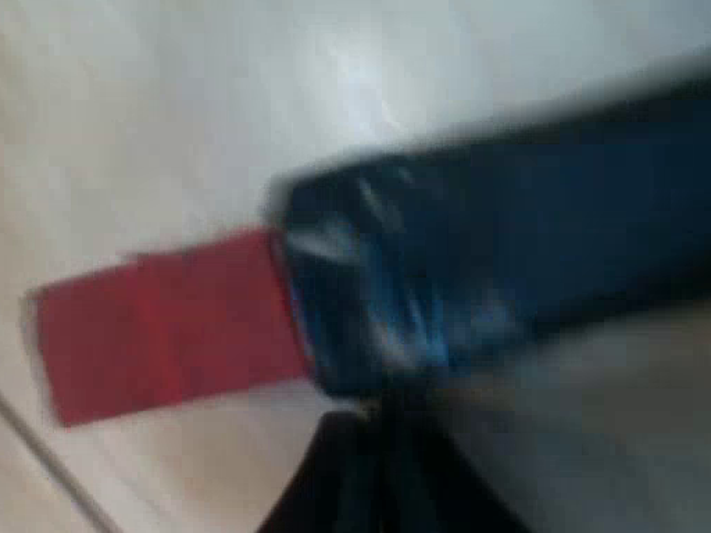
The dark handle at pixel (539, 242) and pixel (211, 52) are 6.6cm apart.
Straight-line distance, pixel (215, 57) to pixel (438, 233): 5.4cm.
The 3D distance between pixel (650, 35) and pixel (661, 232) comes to 2.5cm.
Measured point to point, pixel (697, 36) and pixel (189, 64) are 7.7cm apart.
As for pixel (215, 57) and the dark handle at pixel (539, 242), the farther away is pixel (215, 57).
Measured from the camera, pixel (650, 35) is 10.0cm away.
